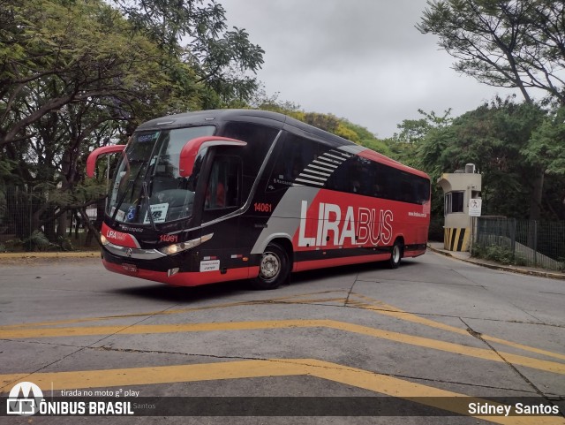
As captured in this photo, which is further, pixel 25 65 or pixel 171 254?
pixel 25 65

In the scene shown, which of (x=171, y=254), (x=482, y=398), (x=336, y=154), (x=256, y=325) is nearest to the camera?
(x=482, y=398)

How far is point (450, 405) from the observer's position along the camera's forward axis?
3693 mm

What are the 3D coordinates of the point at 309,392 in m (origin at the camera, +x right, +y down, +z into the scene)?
(0.23, 1.56, 3.81)

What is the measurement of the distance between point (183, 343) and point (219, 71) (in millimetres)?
14600

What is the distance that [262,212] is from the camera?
8617 millimetres

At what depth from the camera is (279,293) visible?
28.3 ft

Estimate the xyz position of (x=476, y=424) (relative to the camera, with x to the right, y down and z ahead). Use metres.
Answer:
(1.49, 1.63, 3.38)

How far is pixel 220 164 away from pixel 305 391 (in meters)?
4.72

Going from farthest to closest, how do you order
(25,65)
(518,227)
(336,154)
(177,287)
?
1. (518,227)
2. (25,65)
3. (336,154)
4. (177,287)

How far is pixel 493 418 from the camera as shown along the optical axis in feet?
11.5

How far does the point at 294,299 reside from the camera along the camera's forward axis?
7961mm

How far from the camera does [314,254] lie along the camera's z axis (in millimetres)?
10328

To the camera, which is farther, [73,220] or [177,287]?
[73,220]

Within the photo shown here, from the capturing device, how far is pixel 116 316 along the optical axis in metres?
6.36

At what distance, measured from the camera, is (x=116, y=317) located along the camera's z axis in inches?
248

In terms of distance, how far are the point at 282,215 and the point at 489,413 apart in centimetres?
602

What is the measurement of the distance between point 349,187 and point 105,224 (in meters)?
6.19

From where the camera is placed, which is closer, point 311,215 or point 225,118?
point 225,118

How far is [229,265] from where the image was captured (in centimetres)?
787

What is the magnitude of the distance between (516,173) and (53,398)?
90.3 feet

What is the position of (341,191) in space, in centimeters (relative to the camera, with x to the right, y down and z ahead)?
(150, -54, 1123)

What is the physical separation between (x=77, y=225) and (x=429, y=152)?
991 inches
